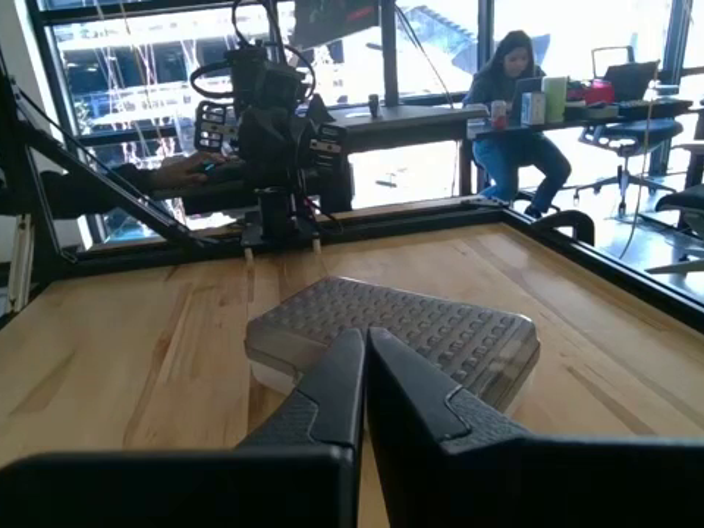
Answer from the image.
estimated 3D distance, point (228, 404) to point (173, 481): 37.6 cm
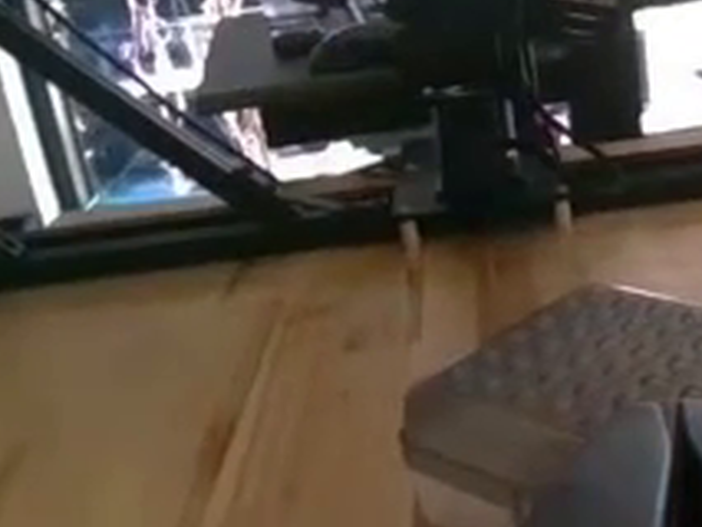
estimated 3D distance, point (225, 146) to point (456, 209): 18.0 cm
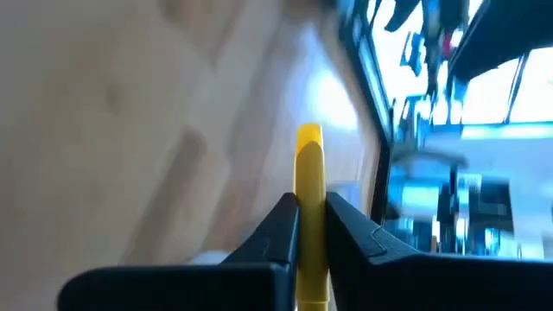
estimated 3D distance, point (23, 113) to point (340, 282): 11.3 cm
